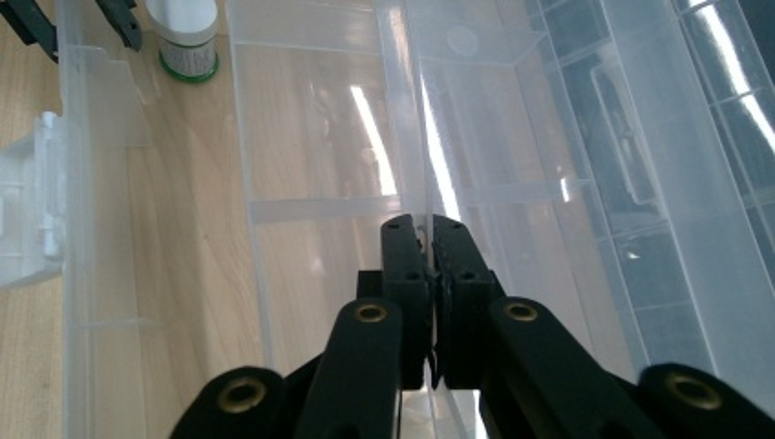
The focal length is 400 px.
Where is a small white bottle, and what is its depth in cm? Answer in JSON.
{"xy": [189, 59], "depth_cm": 27.3}
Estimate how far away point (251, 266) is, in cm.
27.3
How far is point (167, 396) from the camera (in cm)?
23.7
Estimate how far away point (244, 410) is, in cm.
5.3
